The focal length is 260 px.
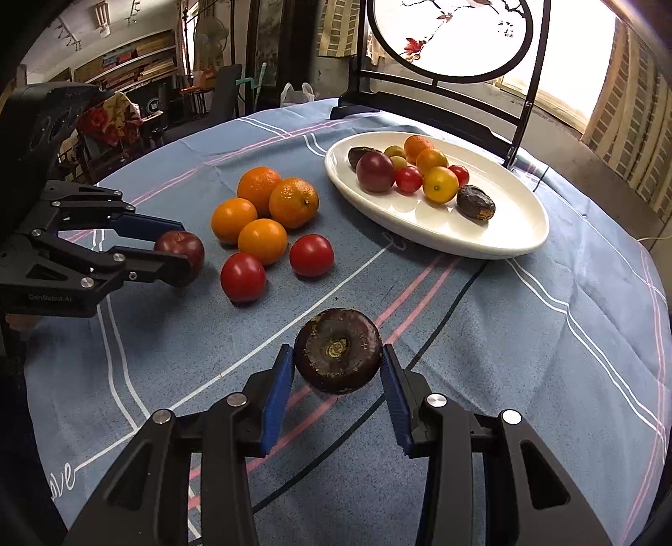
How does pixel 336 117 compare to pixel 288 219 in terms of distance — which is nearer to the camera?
pixel 288 219

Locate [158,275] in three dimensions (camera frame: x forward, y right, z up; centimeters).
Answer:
(12.5, -10.3, 0.0)

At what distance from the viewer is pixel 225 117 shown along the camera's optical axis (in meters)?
1.591

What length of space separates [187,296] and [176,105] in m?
4.376

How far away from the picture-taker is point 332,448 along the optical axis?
111mm

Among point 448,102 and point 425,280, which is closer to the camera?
point 425,280

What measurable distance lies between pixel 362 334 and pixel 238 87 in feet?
6.890

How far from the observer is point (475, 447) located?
5.9 centimetres

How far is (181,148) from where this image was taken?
35.1 centimetres

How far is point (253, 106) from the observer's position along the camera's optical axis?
4.885 ft

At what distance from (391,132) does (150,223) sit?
12.60 inches

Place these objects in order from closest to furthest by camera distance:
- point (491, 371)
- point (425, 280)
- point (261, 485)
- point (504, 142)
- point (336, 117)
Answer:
point (261, 485) → point (491, 371) → point (425, 280) → point (504, 142) → point (336, 117)

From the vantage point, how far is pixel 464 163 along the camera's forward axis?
0.312 m

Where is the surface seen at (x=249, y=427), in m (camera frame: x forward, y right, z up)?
(0.066, -0.027, -0.047)

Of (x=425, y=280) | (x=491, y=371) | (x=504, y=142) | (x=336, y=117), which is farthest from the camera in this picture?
(x=336, y=117)

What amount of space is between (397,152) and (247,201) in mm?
192

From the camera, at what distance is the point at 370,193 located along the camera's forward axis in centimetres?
25.1

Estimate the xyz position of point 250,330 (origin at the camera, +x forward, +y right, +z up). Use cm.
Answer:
(15.4, -5.4, -3.6)

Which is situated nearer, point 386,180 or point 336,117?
point 386,180

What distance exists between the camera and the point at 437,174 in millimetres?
228

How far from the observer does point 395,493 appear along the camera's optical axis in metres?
0.093

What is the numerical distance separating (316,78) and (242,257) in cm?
172.1

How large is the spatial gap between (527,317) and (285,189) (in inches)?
8.77
